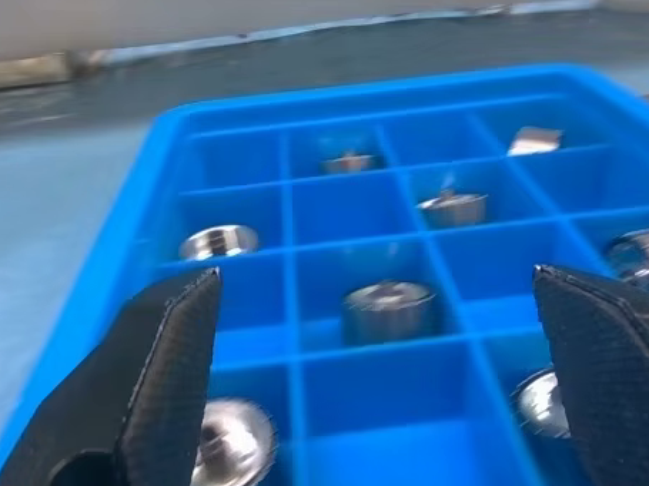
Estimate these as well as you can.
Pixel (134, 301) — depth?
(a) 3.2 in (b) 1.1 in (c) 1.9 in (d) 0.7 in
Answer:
(a)
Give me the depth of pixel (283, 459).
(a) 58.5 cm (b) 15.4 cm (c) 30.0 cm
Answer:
(b)
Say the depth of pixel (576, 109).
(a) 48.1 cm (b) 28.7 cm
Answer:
(b)
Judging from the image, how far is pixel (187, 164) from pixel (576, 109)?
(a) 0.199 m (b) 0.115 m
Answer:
(a)
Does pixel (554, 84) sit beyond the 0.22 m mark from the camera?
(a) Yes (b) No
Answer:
(a)
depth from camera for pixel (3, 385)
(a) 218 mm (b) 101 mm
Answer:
(a)
